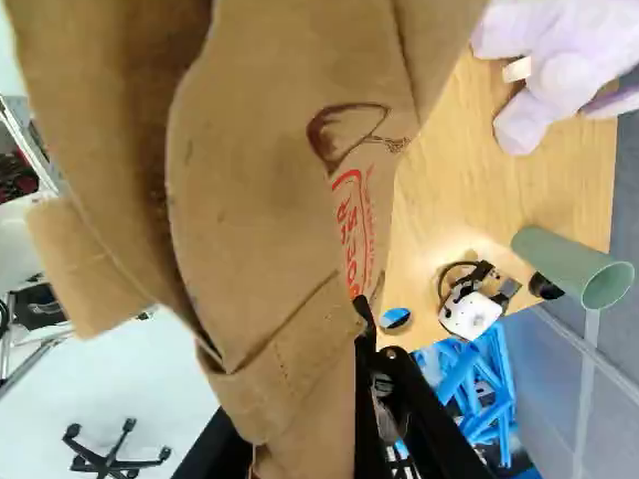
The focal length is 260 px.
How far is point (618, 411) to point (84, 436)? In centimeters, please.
approx. 276.2cm

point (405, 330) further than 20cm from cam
yep

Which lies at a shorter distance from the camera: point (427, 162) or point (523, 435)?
point (427, 162)

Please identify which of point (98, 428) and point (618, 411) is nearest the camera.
point (618, 411)

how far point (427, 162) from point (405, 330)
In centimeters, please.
approx. 37.7cm

